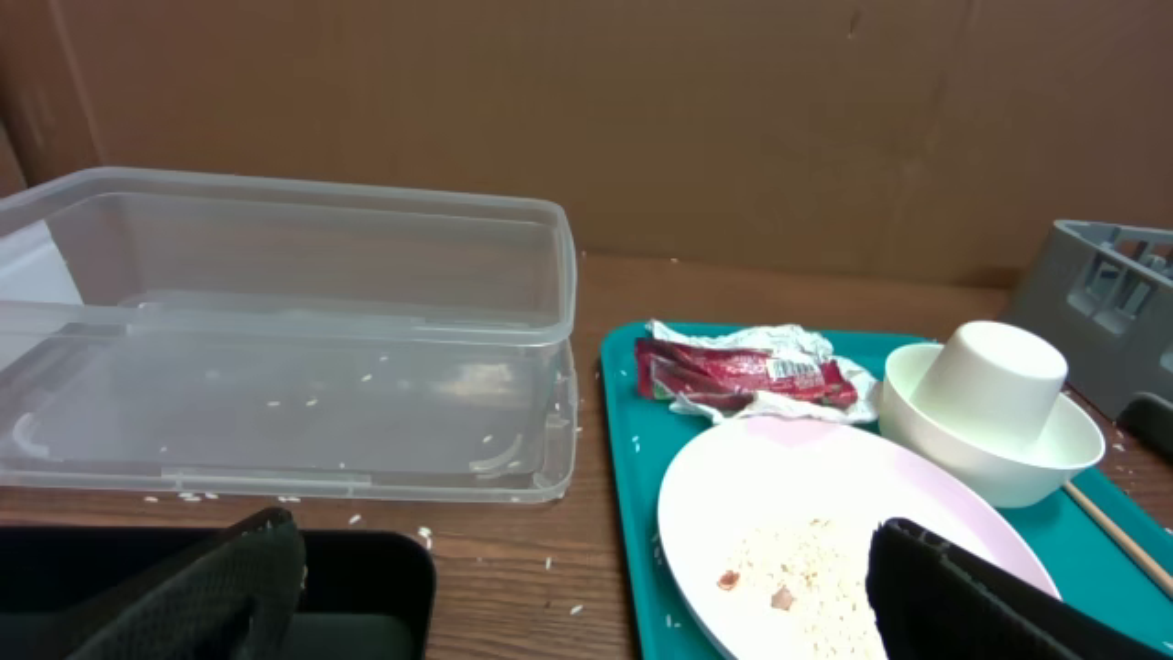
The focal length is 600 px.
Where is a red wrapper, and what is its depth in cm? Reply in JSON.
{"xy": [719, 376], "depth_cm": 37.7}
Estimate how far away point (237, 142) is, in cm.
56.5
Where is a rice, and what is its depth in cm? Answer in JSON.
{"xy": [796, 565], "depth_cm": 28.9}
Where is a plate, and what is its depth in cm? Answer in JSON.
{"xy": [767, 473], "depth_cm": 33.6}
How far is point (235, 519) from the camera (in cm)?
28.8
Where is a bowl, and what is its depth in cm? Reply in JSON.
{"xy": [1012, 477], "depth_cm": 31.8}
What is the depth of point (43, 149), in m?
0.567
